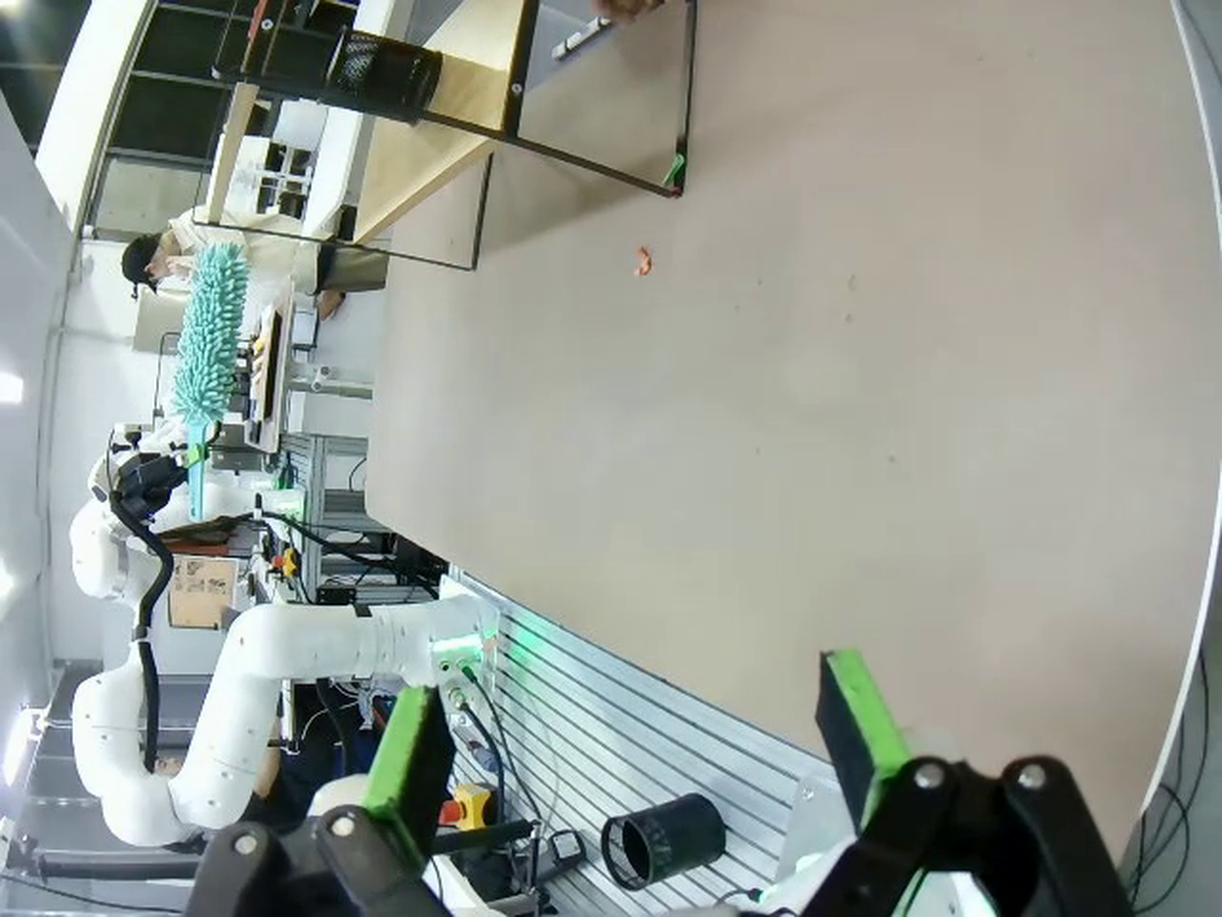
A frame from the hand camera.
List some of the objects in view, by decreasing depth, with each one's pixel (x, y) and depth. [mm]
black cylinder: [493, 835]; 700 mm
black cylinder: [657, 843]; 597 mm
black mesh pen holder: [382, 73]; 530 mm

